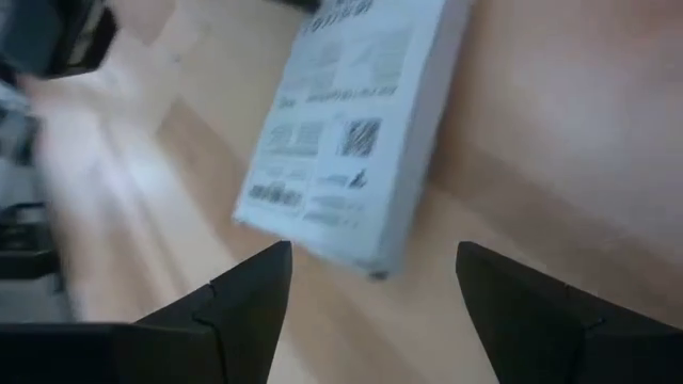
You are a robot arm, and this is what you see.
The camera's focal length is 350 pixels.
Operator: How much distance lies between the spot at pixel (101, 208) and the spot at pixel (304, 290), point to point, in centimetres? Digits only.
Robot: 22.4
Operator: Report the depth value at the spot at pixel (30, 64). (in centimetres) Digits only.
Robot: 14.3
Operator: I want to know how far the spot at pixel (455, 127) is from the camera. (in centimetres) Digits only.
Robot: 12.7
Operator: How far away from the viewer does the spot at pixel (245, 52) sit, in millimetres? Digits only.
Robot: 212
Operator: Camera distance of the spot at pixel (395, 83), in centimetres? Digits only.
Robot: 13.0
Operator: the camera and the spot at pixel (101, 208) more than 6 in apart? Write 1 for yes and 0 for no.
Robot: 1
